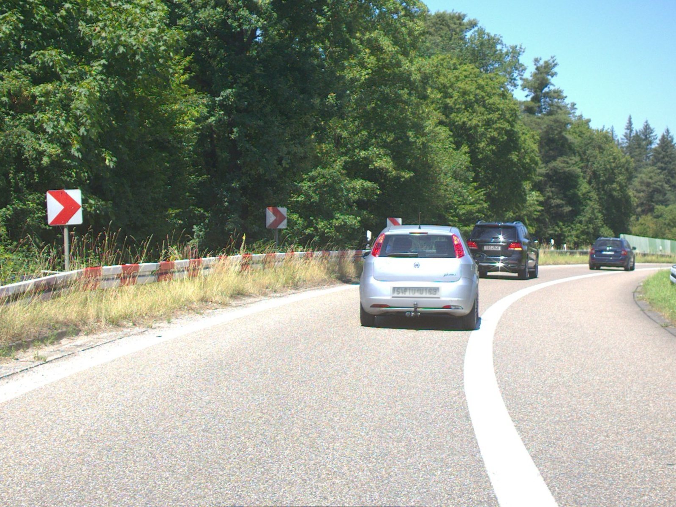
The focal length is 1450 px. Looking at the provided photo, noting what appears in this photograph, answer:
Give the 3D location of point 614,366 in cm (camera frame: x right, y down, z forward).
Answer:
(295, 120, 1550)

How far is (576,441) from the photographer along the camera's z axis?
10.1 metres

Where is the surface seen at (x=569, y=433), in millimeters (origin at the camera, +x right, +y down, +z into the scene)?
(1657, 1280, 10399)

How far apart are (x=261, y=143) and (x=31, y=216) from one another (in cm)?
1072

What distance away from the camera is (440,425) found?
414 inches

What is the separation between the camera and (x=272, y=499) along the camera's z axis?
300 inches

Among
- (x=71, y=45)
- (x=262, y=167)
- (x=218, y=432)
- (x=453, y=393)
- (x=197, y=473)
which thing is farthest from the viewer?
(x=262, y=167)

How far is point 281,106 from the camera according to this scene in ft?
117

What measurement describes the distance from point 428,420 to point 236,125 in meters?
29.5

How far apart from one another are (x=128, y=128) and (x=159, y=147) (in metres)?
2.49

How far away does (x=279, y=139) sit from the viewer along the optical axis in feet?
117

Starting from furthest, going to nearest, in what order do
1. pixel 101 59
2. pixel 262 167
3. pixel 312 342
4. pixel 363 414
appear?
1. pixel 262 167
2. pixel 101 59
3. pixel 312 342
4. pixel 363 414

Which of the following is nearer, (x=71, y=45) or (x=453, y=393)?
(x=453, y=393)

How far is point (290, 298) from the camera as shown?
25.9 m

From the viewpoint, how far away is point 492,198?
75.0 m

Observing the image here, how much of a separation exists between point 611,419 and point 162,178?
20.1 metres

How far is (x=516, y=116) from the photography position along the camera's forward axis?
7822 cm

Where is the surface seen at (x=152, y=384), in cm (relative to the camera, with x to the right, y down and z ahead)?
(-161, 113, 1254)

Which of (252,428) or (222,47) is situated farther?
(222,47)

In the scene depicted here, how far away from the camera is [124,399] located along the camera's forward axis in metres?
11.4

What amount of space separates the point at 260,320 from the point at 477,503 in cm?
1263

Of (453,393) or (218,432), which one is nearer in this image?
(218,432)

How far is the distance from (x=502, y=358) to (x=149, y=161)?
1493 centimetres
